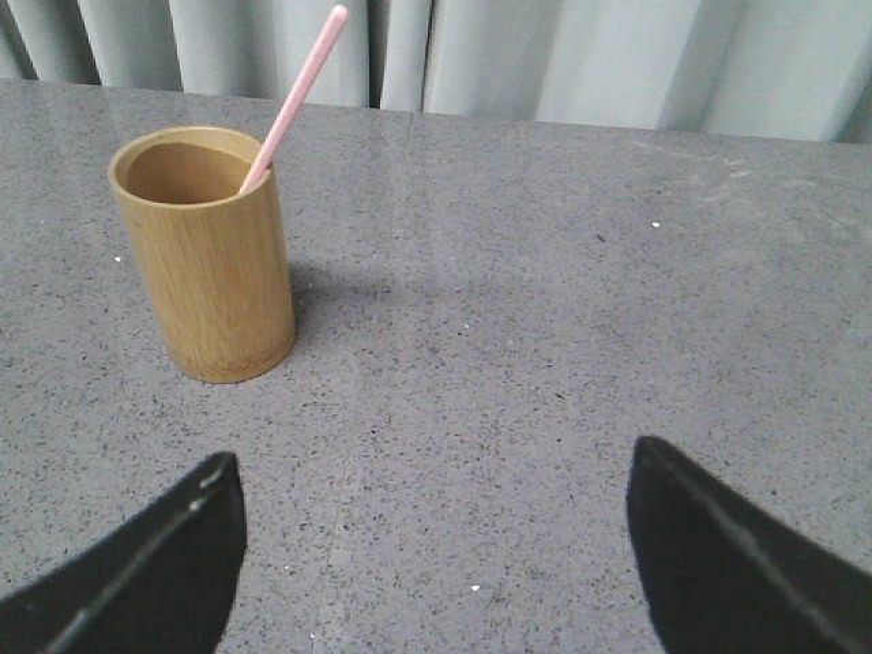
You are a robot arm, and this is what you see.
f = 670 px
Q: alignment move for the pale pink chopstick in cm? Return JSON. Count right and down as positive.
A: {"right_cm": -6.2, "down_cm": -6.2}
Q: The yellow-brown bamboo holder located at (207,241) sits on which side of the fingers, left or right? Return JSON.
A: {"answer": "left"}
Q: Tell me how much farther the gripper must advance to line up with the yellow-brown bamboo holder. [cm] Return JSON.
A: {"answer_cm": 22.2}
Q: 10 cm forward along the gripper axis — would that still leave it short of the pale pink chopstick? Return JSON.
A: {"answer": true}
